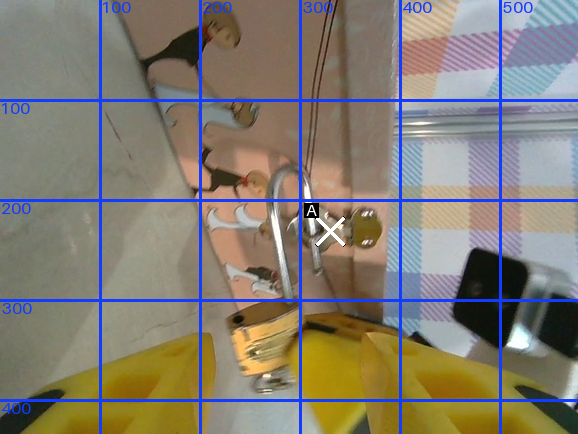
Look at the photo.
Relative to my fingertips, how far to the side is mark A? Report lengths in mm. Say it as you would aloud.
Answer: right by nineteen millimetres
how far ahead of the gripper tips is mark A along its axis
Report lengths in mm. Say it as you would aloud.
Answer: sixty-two millimetres
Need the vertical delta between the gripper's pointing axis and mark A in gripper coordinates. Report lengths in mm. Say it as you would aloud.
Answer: up by three millimetres
